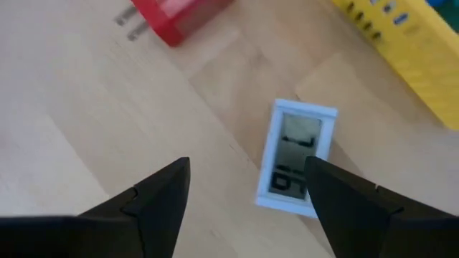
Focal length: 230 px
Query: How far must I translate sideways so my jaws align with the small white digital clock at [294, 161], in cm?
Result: 2.7 right
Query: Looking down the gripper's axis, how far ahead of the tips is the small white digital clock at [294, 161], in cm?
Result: 2.2
